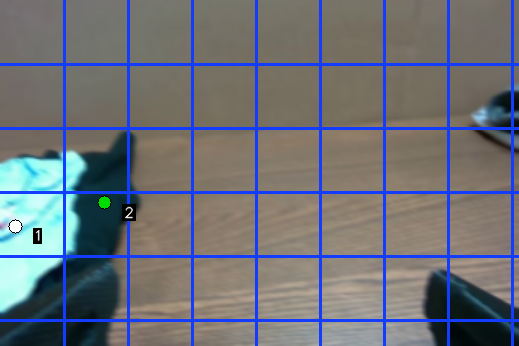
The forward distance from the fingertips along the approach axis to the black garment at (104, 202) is 9.5 inches.
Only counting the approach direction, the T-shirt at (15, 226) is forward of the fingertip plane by 8.4 inches.
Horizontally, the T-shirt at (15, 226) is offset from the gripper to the left.
